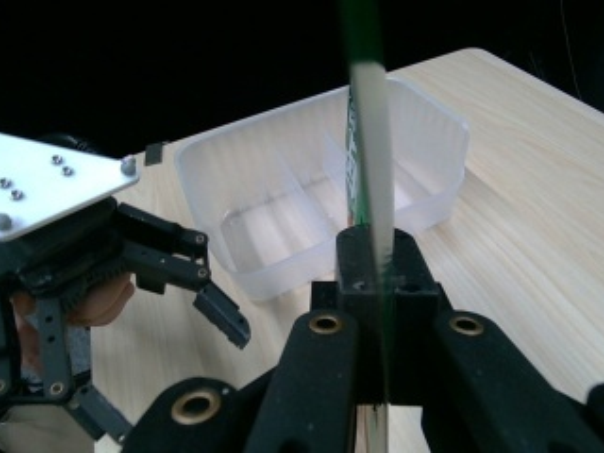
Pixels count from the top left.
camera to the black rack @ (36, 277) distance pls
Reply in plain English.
I can't see the black rack here.
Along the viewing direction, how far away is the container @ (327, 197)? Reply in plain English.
0.440 meters from the camera.
